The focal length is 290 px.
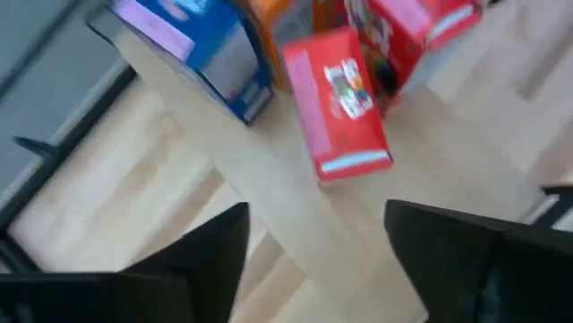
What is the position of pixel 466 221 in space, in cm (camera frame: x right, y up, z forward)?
(4.5, -1.4, 7.3)

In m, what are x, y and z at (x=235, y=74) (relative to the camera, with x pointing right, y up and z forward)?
(-0.036, 0.060, 0.196)

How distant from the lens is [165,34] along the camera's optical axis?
0.161 m

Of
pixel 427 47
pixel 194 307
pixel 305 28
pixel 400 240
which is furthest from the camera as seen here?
pixel 305 28

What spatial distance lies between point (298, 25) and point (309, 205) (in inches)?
5.59

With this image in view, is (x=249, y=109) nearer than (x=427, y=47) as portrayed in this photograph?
No

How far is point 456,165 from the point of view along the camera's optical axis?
25.1cm

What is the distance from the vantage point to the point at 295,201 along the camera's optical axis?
0.253 metres

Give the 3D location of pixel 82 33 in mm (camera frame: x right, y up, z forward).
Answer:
(-328, 207, 456)

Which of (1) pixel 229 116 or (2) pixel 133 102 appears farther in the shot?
(2) pixel 133 102

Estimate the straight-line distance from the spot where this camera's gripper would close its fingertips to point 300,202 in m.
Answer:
0.144

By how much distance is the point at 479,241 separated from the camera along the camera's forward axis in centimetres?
6.3

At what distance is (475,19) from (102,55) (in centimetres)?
50.6

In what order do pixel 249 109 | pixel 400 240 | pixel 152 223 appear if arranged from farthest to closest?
pixel 152 223
pixel 249 109
pixel 400 240

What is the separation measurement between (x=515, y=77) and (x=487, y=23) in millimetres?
93

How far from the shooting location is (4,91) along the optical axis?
0.442 m

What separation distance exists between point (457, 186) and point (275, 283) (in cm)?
26.4

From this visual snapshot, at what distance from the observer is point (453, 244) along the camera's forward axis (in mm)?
68

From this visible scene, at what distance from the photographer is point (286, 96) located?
0.275 metres

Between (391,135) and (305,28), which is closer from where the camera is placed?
(305,28)

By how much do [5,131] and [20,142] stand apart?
0.028 meters

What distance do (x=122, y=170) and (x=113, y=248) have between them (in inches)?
4.49

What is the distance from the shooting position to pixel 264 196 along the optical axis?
0.256m

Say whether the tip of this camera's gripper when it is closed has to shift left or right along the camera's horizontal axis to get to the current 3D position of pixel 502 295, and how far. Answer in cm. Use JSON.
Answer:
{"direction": "right", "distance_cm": 3.1}

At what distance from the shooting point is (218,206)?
0.420m

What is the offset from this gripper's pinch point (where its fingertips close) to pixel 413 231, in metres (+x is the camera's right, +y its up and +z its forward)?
(0.027, -0.001, -0.024)

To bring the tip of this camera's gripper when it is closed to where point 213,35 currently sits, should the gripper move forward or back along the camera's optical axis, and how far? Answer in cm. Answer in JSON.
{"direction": "forward", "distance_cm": 5.0}
